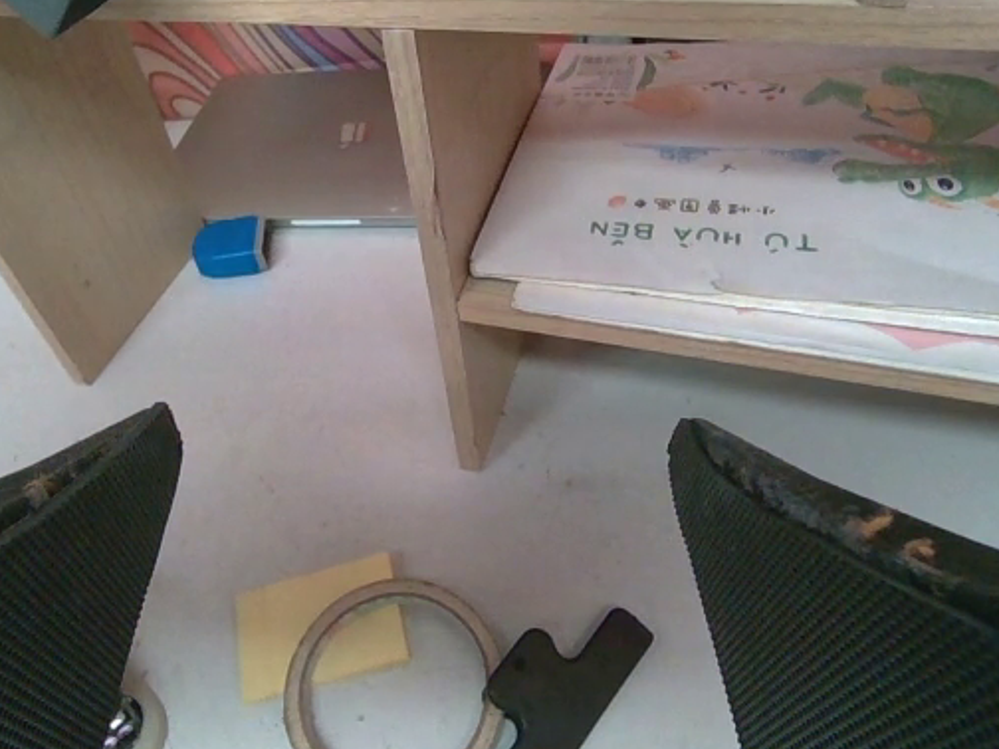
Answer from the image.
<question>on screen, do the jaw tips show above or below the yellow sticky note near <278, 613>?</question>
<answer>In the image, the jaw tips are above the yellow sticky note near <278, 613>.</answer>
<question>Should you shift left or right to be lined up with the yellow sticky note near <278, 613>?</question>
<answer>Confirmed: left.</answer>
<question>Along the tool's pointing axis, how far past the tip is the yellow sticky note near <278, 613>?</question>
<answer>About 0.053 m along the axis.</answer>
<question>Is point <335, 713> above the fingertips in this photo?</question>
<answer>No.</answer>
